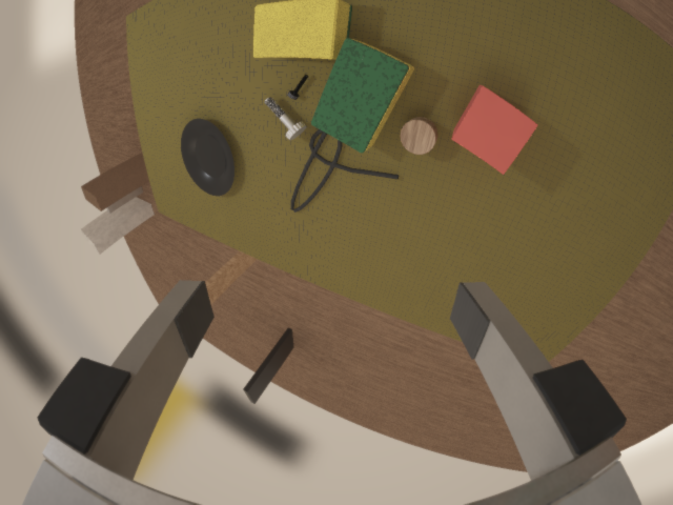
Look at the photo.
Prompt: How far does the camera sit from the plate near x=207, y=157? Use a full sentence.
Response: Seen from the camera, the plate near x=207, y=157 lies at a depth of 17.1 inches.

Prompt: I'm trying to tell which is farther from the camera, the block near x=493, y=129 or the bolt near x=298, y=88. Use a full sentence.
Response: Of the block near x=493, y=129 and the bolt near x=298, y=88, the more remote from the camera is the bolt.

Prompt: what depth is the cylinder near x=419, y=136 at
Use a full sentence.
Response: The cylinder near x=419, y=136 lies at roughly 10.0 inches from the camera.

